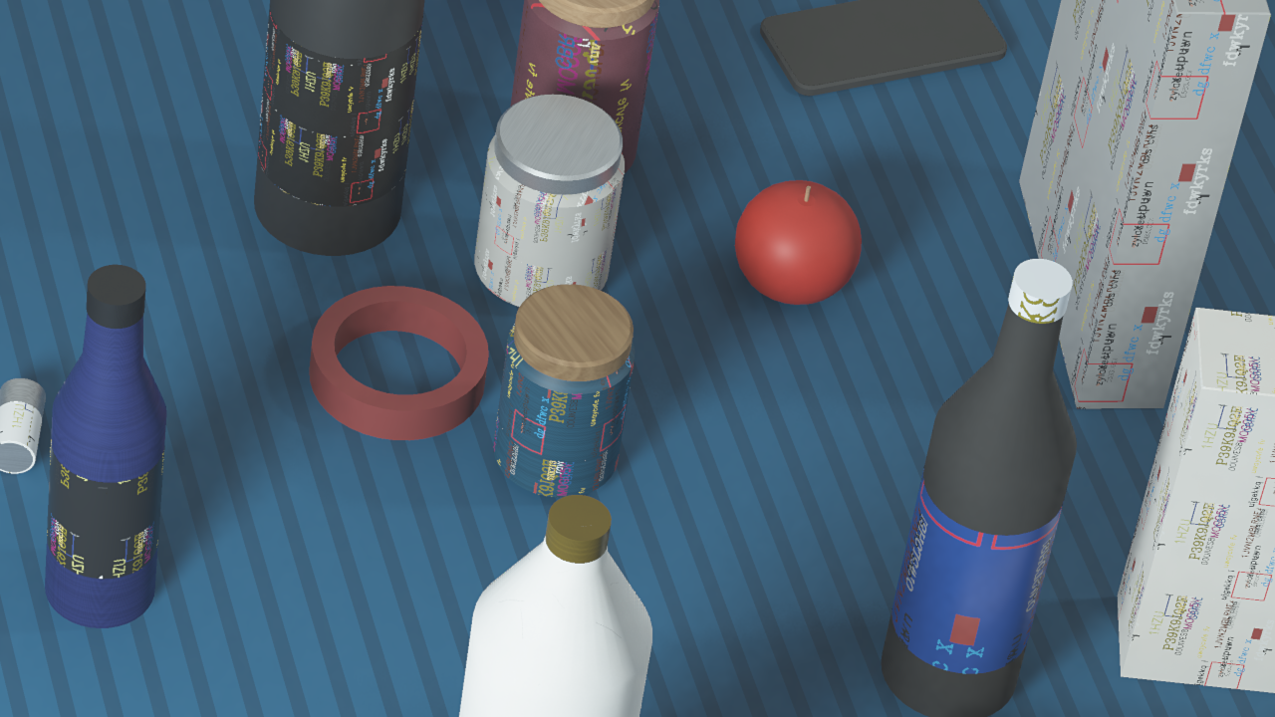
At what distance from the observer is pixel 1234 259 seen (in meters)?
2.948

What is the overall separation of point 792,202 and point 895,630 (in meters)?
0.312

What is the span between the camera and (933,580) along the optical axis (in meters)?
2.590

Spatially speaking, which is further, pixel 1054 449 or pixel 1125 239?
pixel 1125 239

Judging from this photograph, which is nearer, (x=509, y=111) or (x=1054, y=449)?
(x=1054, y=449)

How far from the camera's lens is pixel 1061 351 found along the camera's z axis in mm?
2873

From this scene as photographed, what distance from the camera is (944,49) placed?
304.3 centimetres

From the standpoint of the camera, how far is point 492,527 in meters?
2.719

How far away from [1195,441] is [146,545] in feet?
1.844

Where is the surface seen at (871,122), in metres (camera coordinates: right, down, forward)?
(0.144, -0.145, 2.998)

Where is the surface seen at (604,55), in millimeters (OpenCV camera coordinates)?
(-20, -178, 2843)

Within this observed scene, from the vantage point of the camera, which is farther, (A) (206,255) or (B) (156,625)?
(A) (206,255)

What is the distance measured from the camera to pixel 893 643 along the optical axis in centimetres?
264.9

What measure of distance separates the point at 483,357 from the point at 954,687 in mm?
347

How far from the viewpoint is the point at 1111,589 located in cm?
274.0

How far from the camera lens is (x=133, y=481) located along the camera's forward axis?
8.390ft

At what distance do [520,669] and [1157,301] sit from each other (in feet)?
1.987
